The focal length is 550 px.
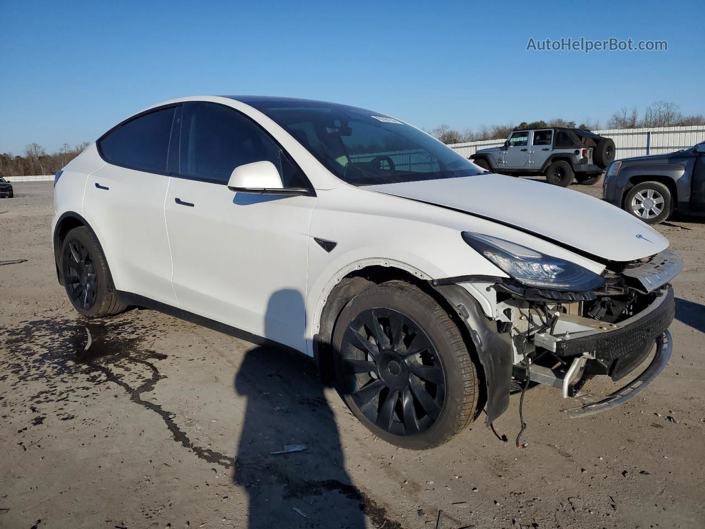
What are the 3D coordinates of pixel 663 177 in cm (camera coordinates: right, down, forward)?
(517, -144, 912)

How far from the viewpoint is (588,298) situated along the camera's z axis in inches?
87.2

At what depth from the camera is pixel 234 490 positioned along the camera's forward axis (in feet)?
7.95

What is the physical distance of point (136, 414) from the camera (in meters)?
3.12

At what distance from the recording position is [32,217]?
13.9 metres

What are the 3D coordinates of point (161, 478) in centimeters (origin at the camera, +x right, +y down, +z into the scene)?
(-88, 98, 252)

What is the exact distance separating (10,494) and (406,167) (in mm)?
2600

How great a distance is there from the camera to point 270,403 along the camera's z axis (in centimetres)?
323

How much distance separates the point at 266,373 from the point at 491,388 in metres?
1.75

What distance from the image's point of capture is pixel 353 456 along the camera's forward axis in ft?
8.82

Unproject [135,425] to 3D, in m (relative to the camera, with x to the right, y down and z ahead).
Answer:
(-1.19, 0.88, 3.00)

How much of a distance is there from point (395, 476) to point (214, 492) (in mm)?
812

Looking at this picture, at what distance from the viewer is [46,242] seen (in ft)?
30.9

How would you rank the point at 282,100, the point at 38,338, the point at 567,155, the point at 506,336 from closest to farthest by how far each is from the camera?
1. the point at 506,336
2. the point at 282,100
3. the point at 38,338
4. the point at 567,155

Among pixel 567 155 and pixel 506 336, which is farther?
pixel 567 155

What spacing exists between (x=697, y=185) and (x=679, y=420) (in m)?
7.10

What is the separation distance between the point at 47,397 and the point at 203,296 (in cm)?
111

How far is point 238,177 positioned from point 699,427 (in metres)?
2.76

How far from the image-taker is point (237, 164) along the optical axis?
11.0 feet

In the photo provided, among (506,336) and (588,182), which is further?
(588,182)

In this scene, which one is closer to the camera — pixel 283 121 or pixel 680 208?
pixel 283 121

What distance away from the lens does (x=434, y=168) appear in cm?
346

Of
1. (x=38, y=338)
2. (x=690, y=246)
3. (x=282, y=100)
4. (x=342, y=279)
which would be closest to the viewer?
(x=342, y=279)
